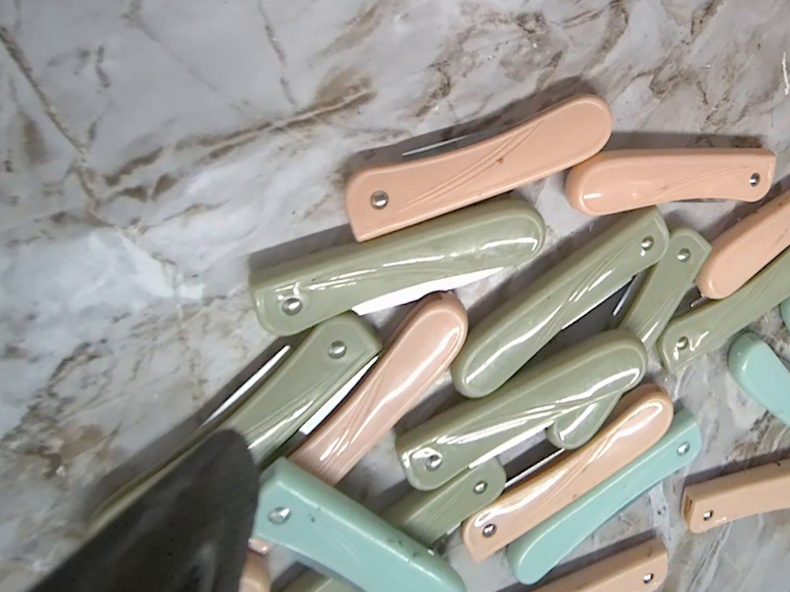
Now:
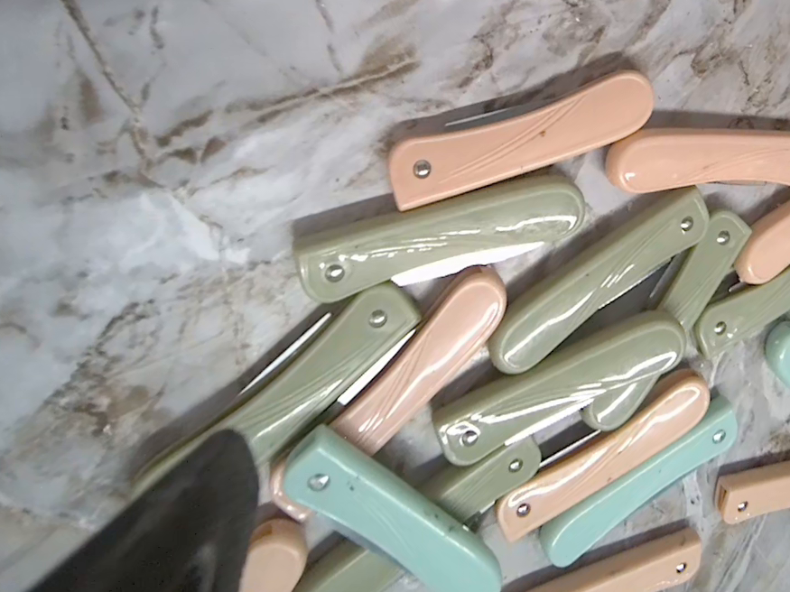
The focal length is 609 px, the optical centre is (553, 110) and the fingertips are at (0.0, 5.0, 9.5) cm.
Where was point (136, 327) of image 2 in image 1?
[88, 367]
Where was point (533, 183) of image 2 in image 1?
[492, 209]
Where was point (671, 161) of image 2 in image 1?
[630, 183]
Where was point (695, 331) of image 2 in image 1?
[658, 347]
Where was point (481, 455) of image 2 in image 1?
[445, 479]
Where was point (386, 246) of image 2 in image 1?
[345, 277]
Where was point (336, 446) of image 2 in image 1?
[296, 478]
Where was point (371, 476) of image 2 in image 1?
[332, 506]
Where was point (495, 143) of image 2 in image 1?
[453, 172]
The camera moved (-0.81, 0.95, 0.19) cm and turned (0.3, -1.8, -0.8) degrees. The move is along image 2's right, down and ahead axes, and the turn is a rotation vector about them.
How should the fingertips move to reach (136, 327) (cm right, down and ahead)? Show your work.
In image 1: (88, 367)
Lens distortion: small, but non-square pixels can throw off triangulation
Estimated depth: about 18.3 cm
Right of the camera: about -12.5 cm
Down from the camera: about 6.1 cm
From the fingertips = (right, down, depth) - fingertips = (-12.5, 6.1, 18.3) - (0.0, 5.0, 9.5) = (-12.5, 1.1, 8.8) cm
Between the fingers? no
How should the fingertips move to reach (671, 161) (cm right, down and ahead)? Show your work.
In image 1: (630, 183)
Lens distortion: small, but non-square pixels can throw off triangulation
Estimated depth: about 23.1 cm
Right of the camera = (x - centre x) * depth / focal length = (671 - 553) * 23.1 / 609 = 4.5 cm
Down from the camera = (y - centre y) * depth / focal length = (161 - 110) * 23.1 / 609 = 1.9 cm
From the fingertips = (right, down, depth) - fingertips = (4.5, 1.9, 23.1) - (0.0, 5.0, 9.5) = (4.5, -3.1, 13.6) cm
Between the fingers? no
